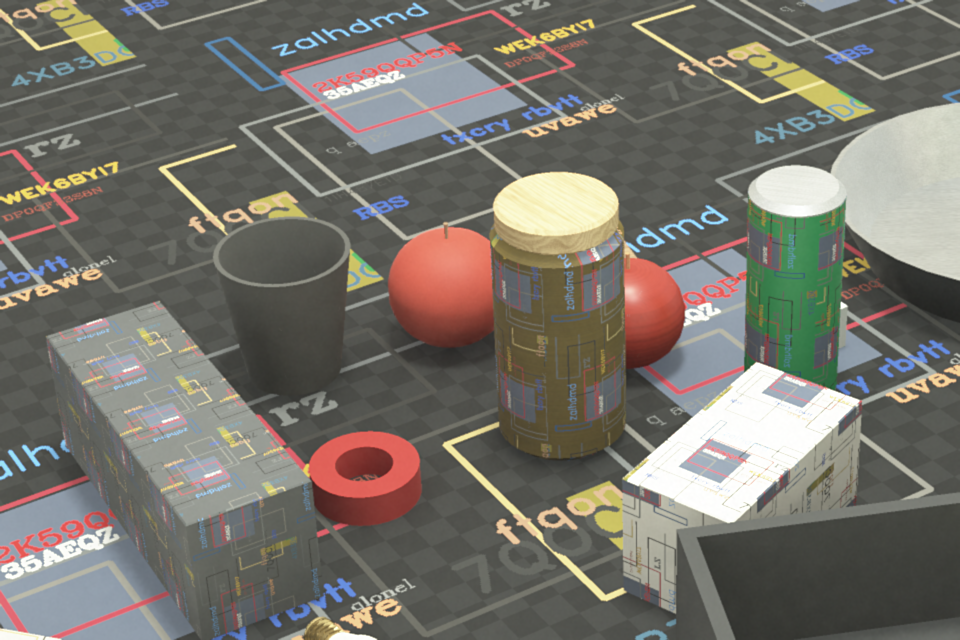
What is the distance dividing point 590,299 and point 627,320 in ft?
0.323

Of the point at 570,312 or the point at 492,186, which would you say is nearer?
the point at 570,312

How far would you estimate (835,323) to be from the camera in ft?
4.025

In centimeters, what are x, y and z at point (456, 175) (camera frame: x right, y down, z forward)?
(-1.6, -9.9, 150.1)

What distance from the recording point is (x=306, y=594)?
112.2 cm

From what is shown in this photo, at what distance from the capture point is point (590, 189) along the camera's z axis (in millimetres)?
1173

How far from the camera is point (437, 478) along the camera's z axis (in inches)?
47.66

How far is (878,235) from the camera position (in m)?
1.401

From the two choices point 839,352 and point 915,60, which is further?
point 915,60

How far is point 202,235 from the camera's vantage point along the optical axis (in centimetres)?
144.8

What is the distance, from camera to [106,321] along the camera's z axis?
1.222m

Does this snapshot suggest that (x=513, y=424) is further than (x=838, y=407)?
Yes

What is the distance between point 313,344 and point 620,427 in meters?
0.185

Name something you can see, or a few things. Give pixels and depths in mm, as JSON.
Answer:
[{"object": "can", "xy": [795, 273], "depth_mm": 1196}]

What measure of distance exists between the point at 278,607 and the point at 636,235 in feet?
1.374

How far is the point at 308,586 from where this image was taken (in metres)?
1.120

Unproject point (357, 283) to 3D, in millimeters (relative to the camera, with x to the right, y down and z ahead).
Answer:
(-77, -23, 1388)

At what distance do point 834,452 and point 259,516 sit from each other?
29.4 centimetres
